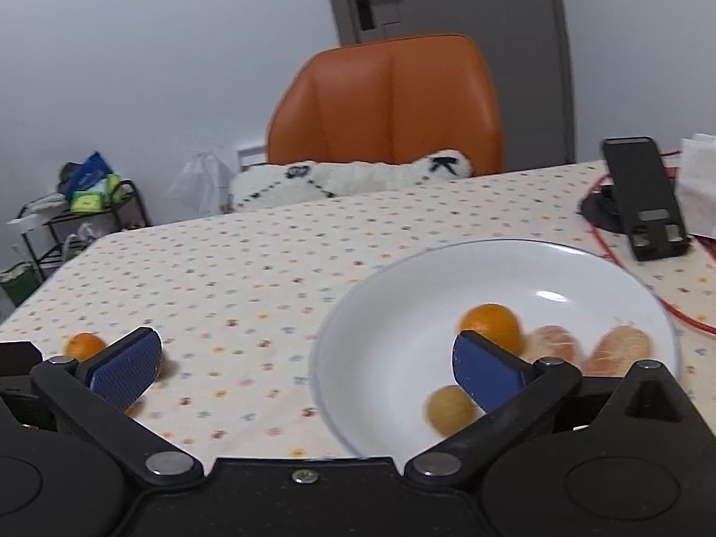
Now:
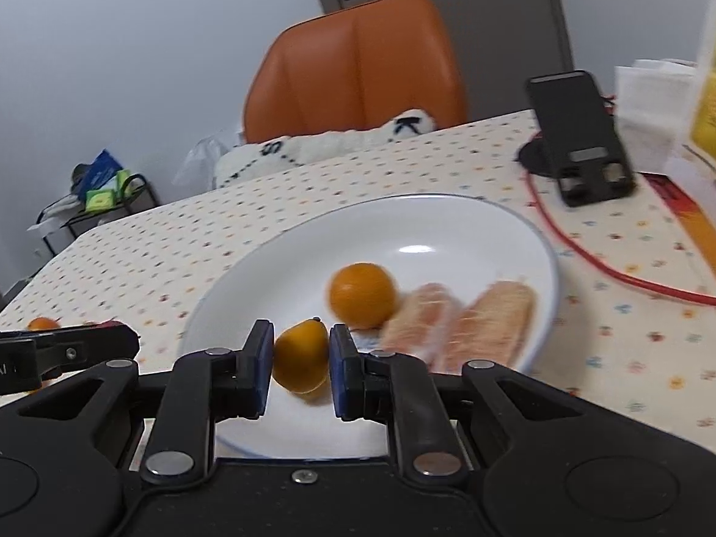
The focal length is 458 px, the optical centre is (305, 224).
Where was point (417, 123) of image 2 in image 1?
[454, 163]
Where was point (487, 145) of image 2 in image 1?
[547, 195]
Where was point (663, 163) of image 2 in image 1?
[712, 227]
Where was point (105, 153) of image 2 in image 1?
[97, 155]
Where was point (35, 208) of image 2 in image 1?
[17, 202]
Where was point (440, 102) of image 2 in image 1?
[478, 146]
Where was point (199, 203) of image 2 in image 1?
[241, 221]
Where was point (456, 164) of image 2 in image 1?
[523, 211]
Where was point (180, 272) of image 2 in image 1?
[243, 296]
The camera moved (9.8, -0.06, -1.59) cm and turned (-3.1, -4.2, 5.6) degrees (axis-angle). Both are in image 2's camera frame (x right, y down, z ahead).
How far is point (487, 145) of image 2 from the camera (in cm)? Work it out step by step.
Match in image 1: (547, 195)
Lens distortion: too large to triangulate
Estimated depth ~ 42.2 cm
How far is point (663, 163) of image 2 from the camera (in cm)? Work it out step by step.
Match in image 1: (712, 227)
Lens distortion: too large to triangulate
Estimated depth ~ 26.4 cm
